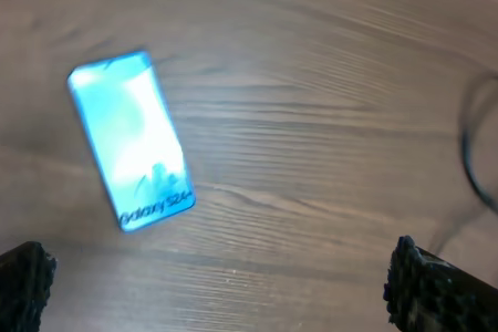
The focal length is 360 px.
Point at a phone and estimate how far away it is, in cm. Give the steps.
Location: (115, 90)
Endpoints: (105, 60), (162, 218)
Apparent span = √((162 - 105)² + (218 - 60)²) = 168 px
Physical span ≈ 15.8 cm
Distance = focal length × physical span / apparent span = 360 × 15.8 / 168 = 33.9 cm
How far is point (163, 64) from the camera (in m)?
0.356
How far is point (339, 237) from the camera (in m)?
0.405
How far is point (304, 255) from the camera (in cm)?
39.2
